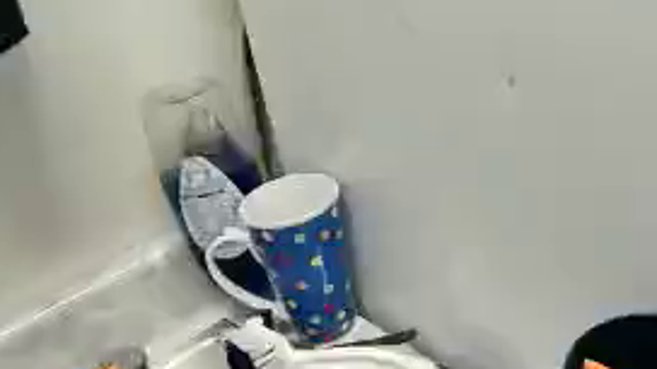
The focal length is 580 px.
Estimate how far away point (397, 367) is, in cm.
48.3
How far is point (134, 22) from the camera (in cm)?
49.9
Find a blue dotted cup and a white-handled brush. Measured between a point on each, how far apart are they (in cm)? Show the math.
Blue dotted cup: at (293, 215), depth ≈ 48.1 cm
White-handled brush: at (262, 360), depth ≈ 48.2 cm
Offset in the image plane ≈ 12.4 cm
Depth offset = 48.2 - 48.1 = 0.1 cm
Total distance = sqrt(offset in the image plane^2 + depth offset^2) = sqrt(12.4^2 + 0.1^2) = 12.4 cm
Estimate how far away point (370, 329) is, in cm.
55.7
